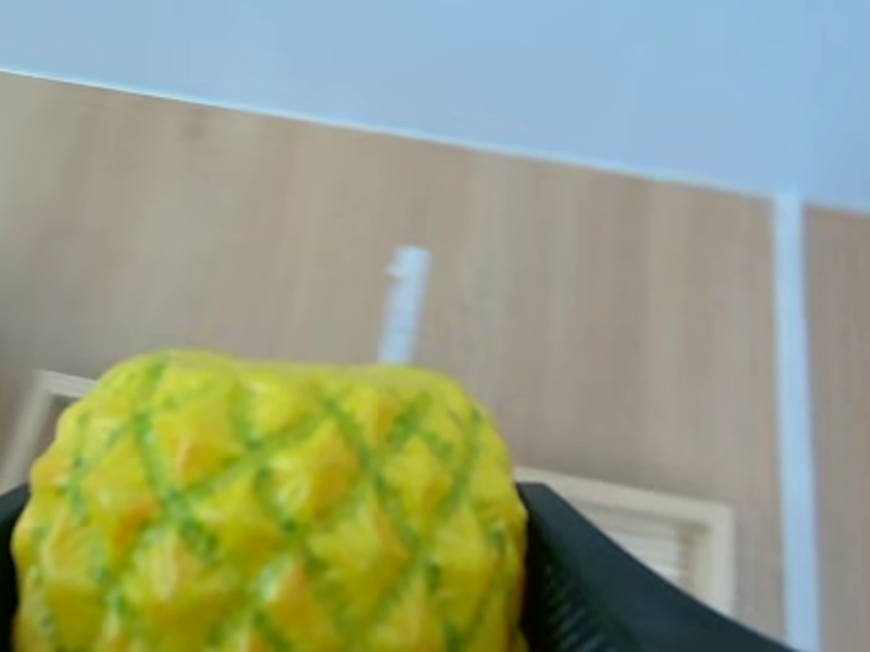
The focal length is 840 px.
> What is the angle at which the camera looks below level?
65°
